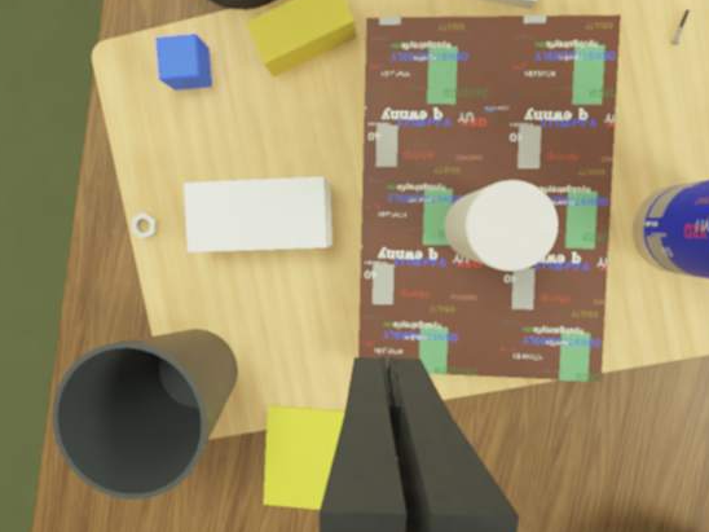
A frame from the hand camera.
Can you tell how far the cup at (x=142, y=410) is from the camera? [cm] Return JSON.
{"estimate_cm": 33.9}
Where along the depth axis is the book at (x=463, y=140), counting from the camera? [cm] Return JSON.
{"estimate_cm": 32.9}
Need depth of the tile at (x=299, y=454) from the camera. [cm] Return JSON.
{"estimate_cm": 36.9}
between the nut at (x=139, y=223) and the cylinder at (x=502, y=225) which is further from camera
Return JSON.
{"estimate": "nut"}
